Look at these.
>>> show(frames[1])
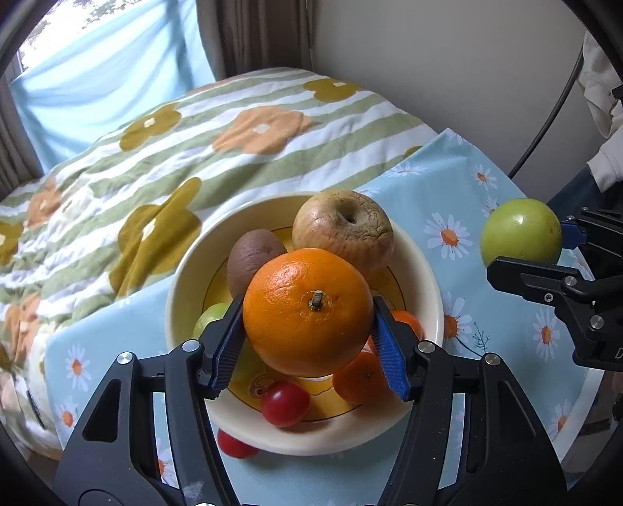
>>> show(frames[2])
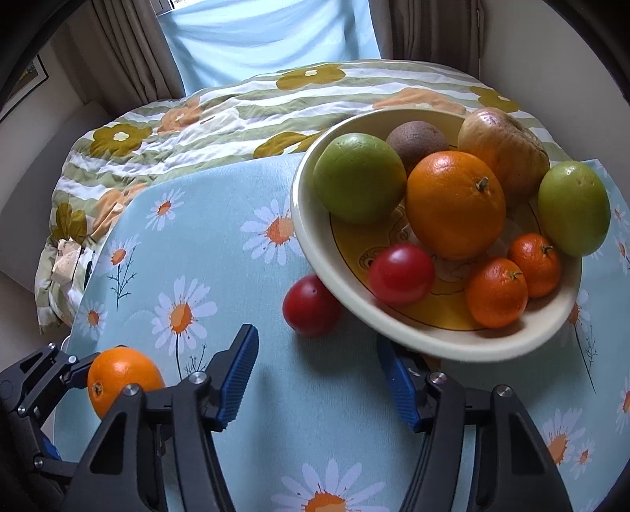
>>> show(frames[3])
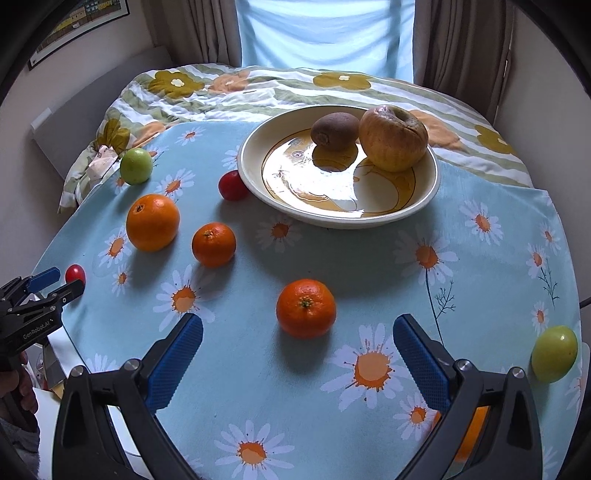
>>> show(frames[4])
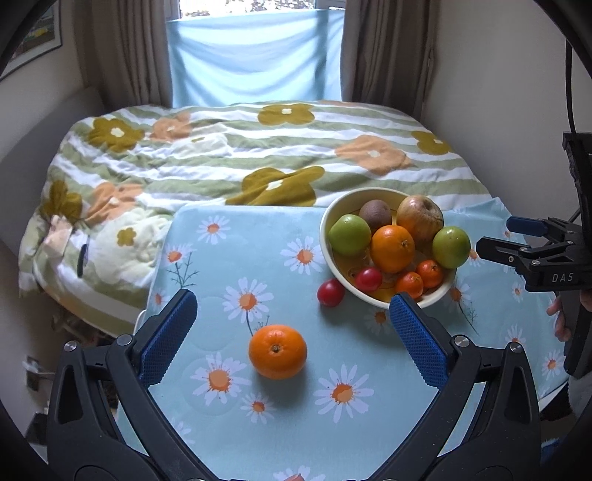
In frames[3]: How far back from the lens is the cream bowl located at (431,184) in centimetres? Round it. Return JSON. {"estimate_cm": 17}
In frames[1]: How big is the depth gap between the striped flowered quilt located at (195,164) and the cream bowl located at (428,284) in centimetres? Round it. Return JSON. {"estimate_cm": 40}
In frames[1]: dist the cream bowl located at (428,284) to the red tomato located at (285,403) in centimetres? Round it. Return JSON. {"estimate_cm": 13}
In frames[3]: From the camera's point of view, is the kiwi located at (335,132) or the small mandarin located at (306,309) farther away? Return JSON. {"estimate": "kiwi"}
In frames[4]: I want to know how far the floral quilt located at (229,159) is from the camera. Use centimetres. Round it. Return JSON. {"estimate_cm": 78}
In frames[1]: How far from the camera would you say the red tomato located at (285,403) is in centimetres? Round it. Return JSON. {"estimate_cm": 12}
